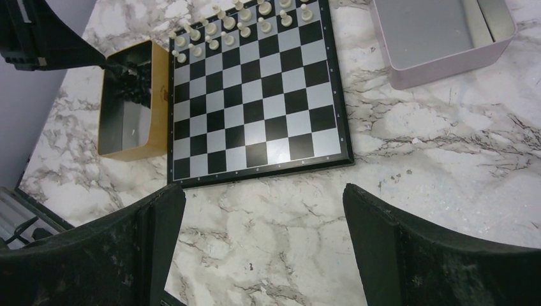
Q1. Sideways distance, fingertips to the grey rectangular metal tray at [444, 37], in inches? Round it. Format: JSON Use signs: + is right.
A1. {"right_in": 8}

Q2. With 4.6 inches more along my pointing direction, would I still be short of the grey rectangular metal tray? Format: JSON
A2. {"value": true}

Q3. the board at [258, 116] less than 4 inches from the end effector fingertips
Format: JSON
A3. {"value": false}

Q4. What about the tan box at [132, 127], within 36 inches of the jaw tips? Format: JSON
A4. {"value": true}

